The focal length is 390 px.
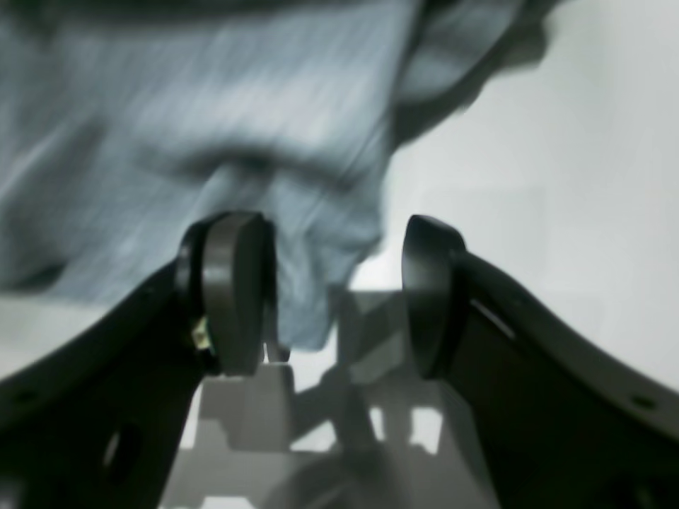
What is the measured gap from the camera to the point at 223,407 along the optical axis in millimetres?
146

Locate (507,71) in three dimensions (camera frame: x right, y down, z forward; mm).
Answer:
(63, -70, 148)

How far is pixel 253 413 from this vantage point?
14.6 centimetres

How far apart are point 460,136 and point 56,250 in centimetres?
15.5

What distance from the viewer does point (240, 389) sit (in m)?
0.147

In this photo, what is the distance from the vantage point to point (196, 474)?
144 millimetres

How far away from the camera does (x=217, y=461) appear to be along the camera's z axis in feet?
0.473

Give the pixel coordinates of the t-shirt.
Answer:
(158,141)

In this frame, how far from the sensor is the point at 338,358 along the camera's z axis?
0.147 m

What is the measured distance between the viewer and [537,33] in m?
0.149

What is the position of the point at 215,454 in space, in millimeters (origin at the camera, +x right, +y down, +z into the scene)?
(-47, 76, 144)

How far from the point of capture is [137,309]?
76 mm
